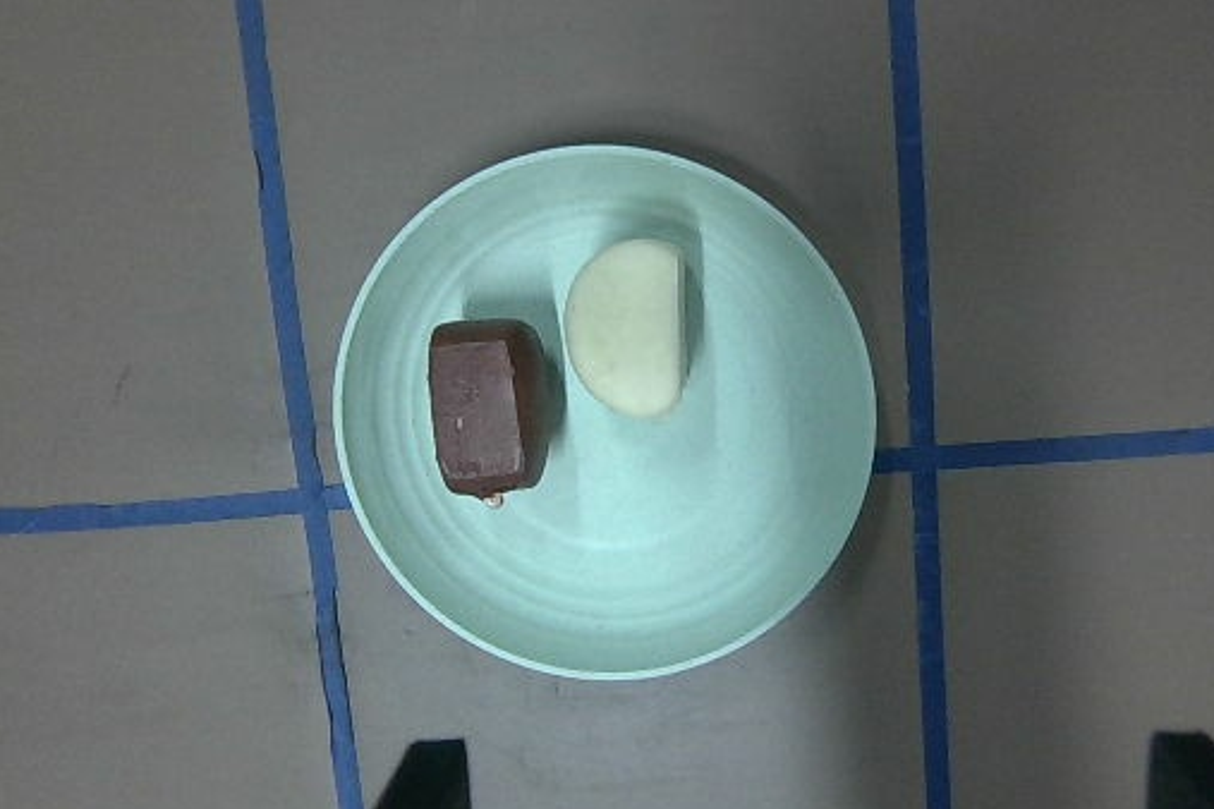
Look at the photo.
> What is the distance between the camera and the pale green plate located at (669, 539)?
Depth: 17.2 inches.
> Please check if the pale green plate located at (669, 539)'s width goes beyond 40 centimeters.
No.
